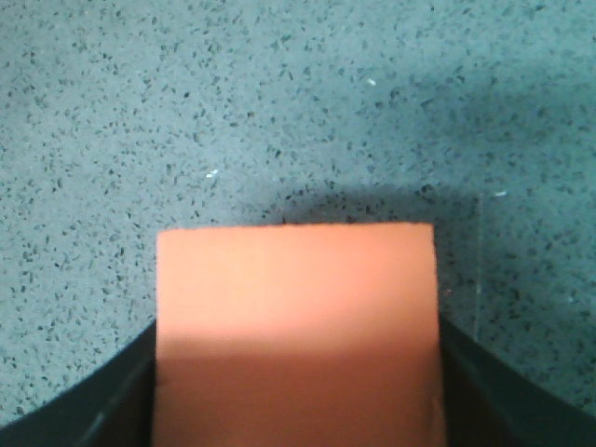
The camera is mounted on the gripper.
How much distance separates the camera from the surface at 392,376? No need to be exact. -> 8 cm
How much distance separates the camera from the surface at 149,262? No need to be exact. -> 17 cm
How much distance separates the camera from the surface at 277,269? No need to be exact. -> 9 cm
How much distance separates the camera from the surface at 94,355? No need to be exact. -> 17 cm
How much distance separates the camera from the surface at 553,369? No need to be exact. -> 14 cm
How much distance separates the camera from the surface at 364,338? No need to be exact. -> 9 cm
